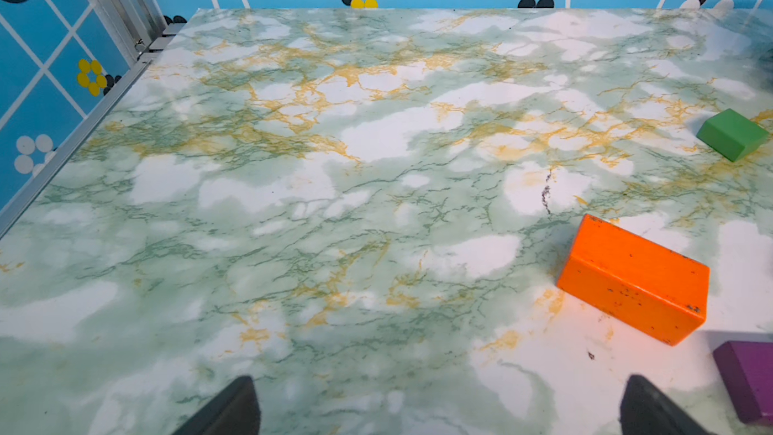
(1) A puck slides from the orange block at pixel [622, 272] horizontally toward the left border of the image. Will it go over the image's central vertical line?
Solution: yes
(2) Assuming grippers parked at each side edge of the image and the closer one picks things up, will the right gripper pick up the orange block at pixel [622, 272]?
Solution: yes
